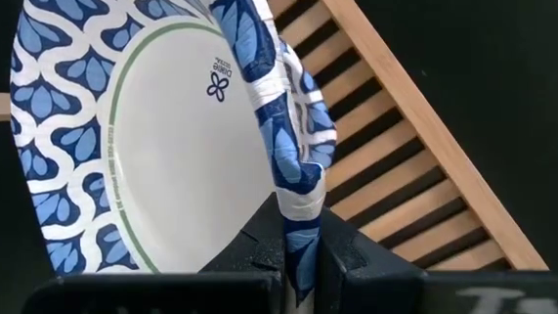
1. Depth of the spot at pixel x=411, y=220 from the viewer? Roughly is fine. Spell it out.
two hundred forty-one millimetres
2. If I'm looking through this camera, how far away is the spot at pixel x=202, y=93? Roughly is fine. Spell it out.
one hundred forty-eight millimetres
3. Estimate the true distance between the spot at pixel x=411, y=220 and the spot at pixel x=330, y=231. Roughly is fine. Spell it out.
one hundred eighty-nine millimetres
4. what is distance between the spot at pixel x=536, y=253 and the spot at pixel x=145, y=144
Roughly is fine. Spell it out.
two hundred fifty-seven millimetres
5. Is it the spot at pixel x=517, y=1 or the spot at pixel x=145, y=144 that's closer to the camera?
the spot at pixel x=145, y=144
